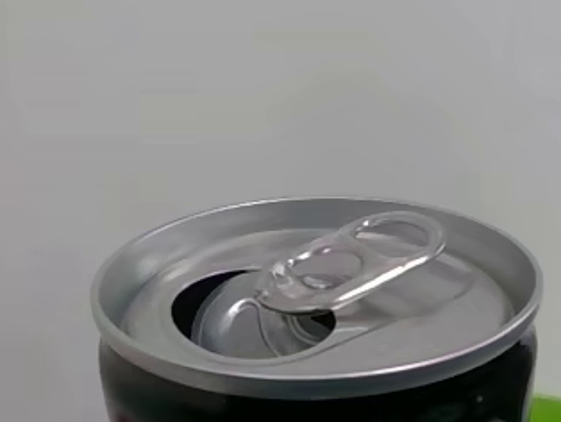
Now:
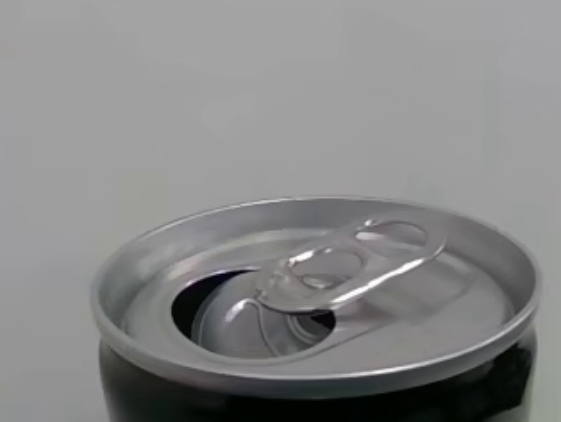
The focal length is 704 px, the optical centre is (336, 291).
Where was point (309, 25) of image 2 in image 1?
[286, 39]
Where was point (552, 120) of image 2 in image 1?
[443, 115]
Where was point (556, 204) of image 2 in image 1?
[447, 173]
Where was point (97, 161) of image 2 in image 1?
[159, 105]
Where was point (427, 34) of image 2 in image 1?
[358, 51]
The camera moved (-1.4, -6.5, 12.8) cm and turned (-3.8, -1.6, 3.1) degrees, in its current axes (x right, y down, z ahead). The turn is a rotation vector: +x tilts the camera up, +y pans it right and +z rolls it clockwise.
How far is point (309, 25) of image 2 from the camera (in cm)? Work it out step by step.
Match in image 1: (286, 39)
Lens distortion: small
Without the rotation = (286, 39) rotated by (3.8, 1.6, -3.1) degrees = (290, -12)
Shift in y = -12 - 25 = -37 px
Pixels from centre = -12 - 291 = -303 px
Depth = (focal length · move down - pixels from centre · move ahead) / shift = (704 · (-6.5) - (-303) · 12.8) / (-37) = (-4576 - (-3878.4)) / (-37) = -697.6 / (-37) = 18.9 cm
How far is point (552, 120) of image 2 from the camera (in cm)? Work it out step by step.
Match in image 1: (443, 115)
Lens distortion: small
Without the rotation = (443, 115) rotated by (3.8, 1.6, -3.1) degrees = (454, 57)
Shift in x = 454 - 552 = -98 px
Pixels from centre = 454 - 336 = 118 px
Depth = (focal length · move right - pixels from centre · move ahead) / shift = (704 · (-1.4) - 118 · 12.8) / (-98) = (-985.6 - 1510.4) / (-98) = -2496 / (-98) = 25.5 cm
